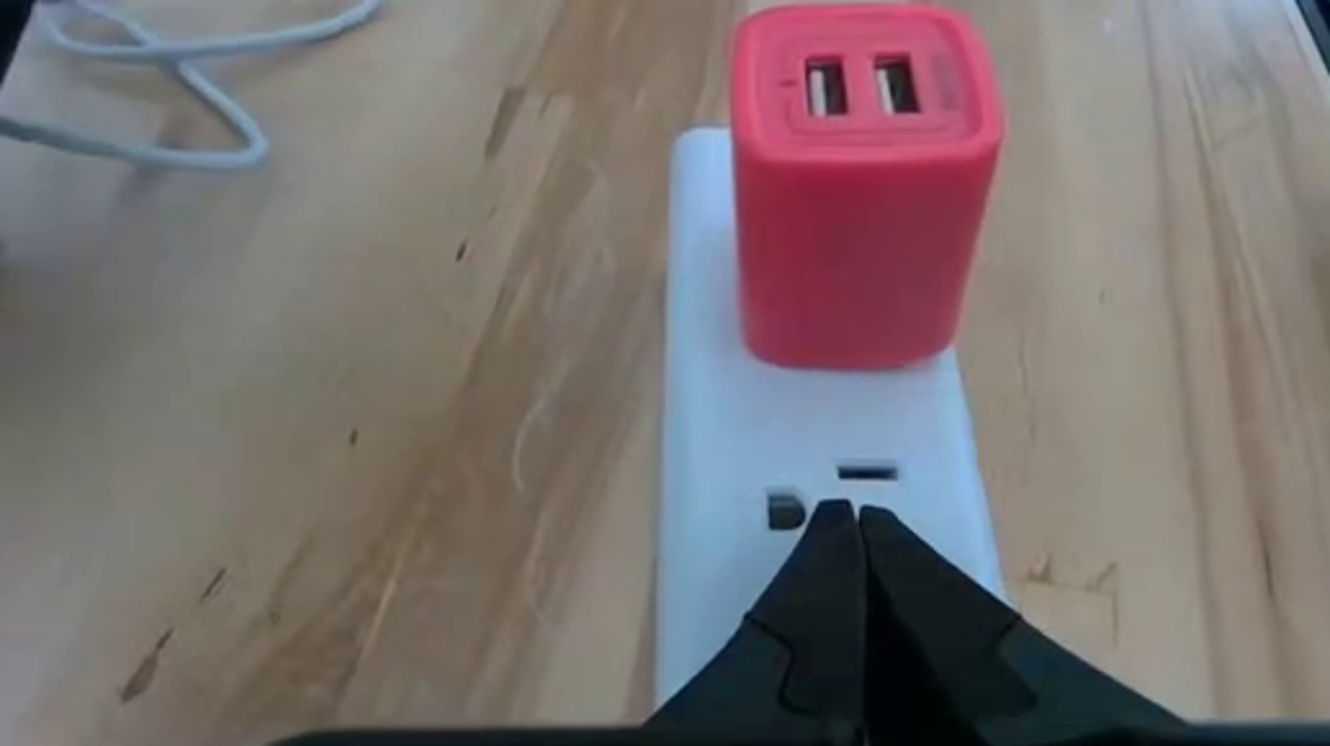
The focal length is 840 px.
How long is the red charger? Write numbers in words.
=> Five centimetres
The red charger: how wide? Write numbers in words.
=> Three centimetres
